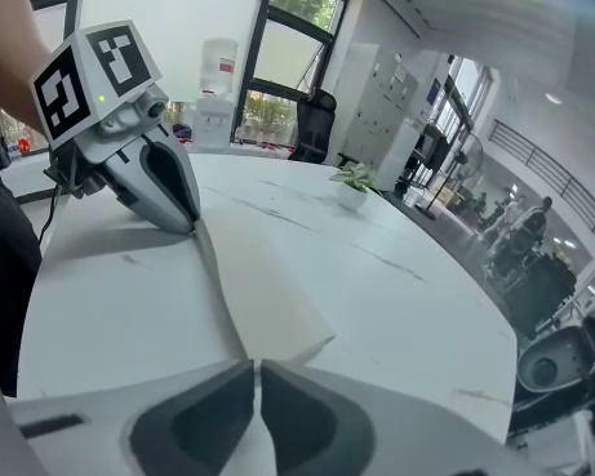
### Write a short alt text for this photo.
Two grippers work at a white table in a bright indoor space.

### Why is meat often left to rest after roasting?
So it keeps its juices

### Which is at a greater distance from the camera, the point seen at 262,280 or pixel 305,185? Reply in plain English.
Probably pixel 305,185.

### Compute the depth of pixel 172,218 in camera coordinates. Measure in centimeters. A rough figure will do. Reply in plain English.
Roughly 16 centimetres from the viewpoint.

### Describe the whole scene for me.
A gripper with black-and-white square markers reaches over a white table with faint veining, touching a flat, pale item, while another gripper's fingers show at the bottom edge. A small potted plant sits towards the back of the table. Behind it are large windows, a water dispenser, a black office chair and pale cabinets.

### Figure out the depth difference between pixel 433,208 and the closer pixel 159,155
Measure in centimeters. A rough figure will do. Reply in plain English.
Just about 351 centimetres.

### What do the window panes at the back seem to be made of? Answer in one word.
Glass

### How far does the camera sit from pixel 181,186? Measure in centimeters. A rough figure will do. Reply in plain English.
Estimated at 18 centimetres.

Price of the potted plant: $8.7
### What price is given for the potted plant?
The potted plant is priced at $8.7.

